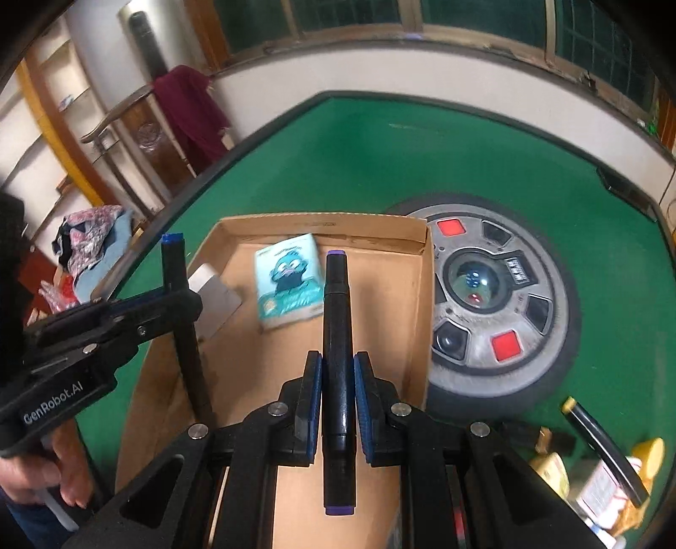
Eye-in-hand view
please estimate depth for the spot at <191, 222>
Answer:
31.6 centimeters.
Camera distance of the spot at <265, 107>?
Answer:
128.2 centimeters.
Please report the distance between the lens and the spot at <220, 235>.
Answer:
24.0 centimeters.
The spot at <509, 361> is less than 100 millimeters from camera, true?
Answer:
No.
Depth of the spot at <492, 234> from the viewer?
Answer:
21.5 centimeters.
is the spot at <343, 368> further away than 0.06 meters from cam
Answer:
Yes.
